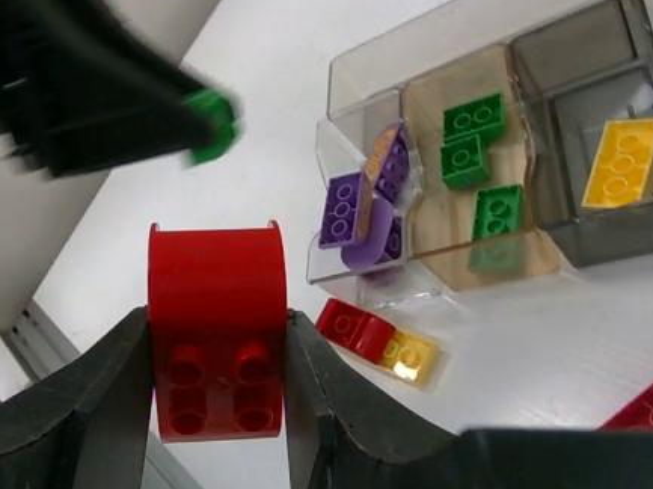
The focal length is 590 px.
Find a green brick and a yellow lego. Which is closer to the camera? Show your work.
Green brick: at (481, 115), depth ≈ 45.8 cm
Yellow lego: at (629, 156), depth ≈ 36.2 cm
Depths: 36.2 < 45.8
Answer: yellow lego
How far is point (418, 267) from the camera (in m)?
0.408
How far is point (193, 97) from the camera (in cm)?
29.8
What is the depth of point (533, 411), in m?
0.356
